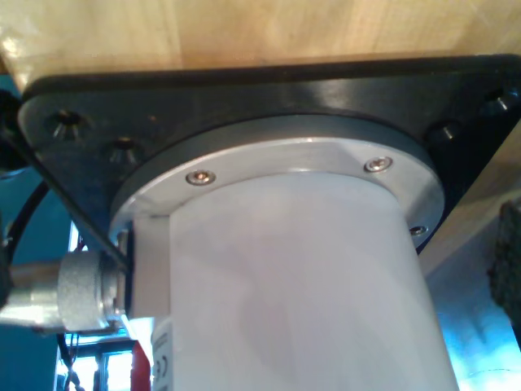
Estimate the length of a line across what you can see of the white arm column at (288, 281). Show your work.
Actual size ≈ 8.1 cm
Edges: (170, 281), (424, 281)
Apparent size = 424 - 170 = 254 px
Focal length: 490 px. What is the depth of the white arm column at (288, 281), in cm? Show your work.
Distance from the camera = focal length × actual size / apparent size = 490 × 8.1 / 254 = 15.6 cm
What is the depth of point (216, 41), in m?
0.123
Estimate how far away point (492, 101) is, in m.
0.153
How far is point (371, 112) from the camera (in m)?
0.146
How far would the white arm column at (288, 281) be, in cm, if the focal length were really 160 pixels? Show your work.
Distance from the camera = focal length × actual size / apparent size = 160 × 8.1 / 254 = 5.1 cm
